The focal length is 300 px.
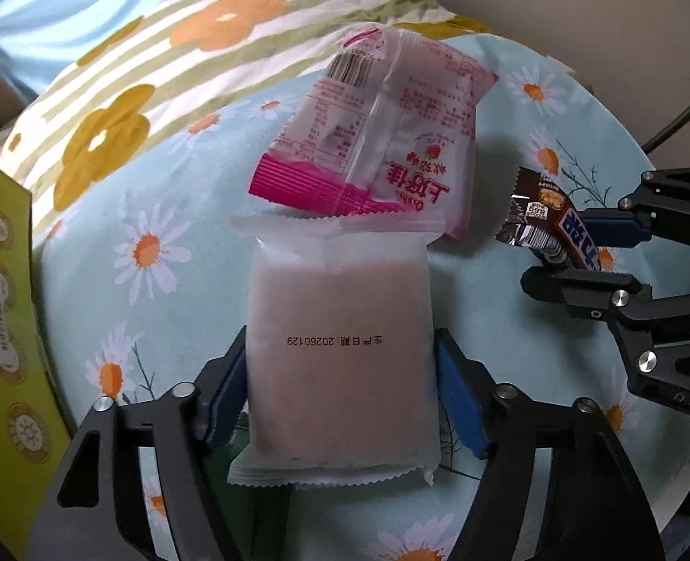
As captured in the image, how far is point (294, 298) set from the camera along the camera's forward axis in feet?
0.324

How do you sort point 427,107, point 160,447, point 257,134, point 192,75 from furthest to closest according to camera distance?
point 192,75, point 257,134, point 427,107, point 160,447

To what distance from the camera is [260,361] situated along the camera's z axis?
0.093 meters

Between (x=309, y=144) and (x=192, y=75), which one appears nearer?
(x=309, y=144)

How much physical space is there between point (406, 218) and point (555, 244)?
0.212ft

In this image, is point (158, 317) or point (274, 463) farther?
point (158, 317)

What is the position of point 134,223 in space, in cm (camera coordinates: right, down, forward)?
(-12.7, -3.2, 14.5)

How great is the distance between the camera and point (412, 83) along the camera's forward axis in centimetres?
11.0

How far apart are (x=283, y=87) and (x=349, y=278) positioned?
161 mm

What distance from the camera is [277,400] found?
0.299 feet

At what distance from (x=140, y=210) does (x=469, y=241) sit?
189 millimetres

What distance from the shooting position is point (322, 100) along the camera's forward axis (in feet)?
0.394

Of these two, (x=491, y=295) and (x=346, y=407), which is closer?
(x=346, y=407)

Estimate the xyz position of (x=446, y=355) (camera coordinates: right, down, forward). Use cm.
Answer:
(3.4, 2.5, 9.4)

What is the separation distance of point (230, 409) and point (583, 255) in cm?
14.9

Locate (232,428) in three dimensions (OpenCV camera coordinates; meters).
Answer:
(-0.035, 0.046, 0.079)

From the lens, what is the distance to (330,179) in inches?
5.18

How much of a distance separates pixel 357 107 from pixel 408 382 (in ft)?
0.383

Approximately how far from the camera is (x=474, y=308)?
130 mm

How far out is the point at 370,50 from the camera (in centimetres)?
10.5

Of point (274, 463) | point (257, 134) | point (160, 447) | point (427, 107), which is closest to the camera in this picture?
point (160, 447)

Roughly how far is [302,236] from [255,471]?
9.0cm

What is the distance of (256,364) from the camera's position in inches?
3.68
